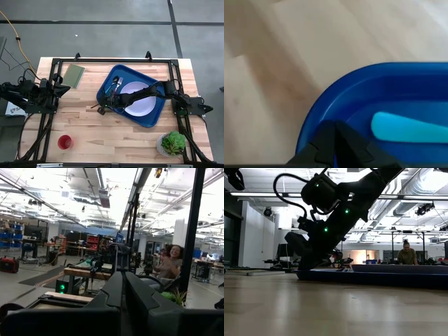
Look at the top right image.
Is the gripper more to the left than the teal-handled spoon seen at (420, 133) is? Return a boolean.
true

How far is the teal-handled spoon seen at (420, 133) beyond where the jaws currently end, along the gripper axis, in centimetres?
0.6

